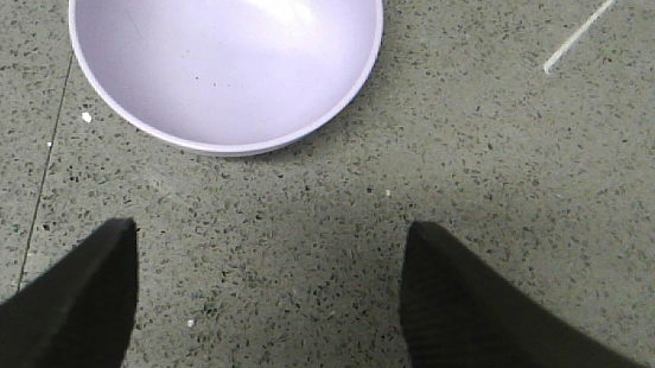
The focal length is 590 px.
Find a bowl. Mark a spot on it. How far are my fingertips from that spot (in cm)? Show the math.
Where the fingertips would meet: at (276, 263), depth ≈ 12.0 cm
Bowl: at (226, 7), depth ≈ 30.2 cm
Forward = object depth − fingertip depth = 30.2 − 12.0 = 18.2 cm
Right of the fingertips ≈ -2.6 cm
Down from the fingertips ≈ -8.6 cm
Total distance = √(forward² + right² + down²) = √(18.2² + (-2.6)² + (-8.6)²) = 20.3 cm
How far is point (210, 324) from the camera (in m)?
0.257
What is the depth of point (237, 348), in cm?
25.4
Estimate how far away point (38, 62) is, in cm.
29.7
